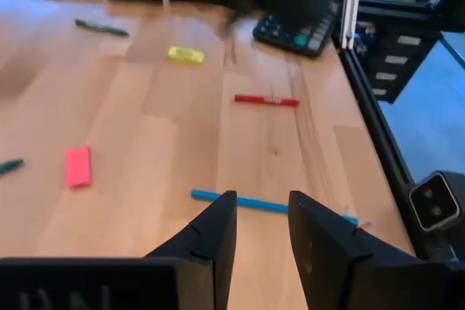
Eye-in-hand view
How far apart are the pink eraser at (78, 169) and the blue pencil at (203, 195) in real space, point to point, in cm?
It's about 12.4 centimeters.
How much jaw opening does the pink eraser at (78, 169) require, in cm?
About 2.2 centimeters.
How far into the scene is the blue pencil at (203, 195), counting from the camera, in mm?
Its depth is about 265 millimeters.
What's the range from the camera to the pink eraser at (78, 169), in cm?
Roughly 26.8 centimeters from the viewpoint.
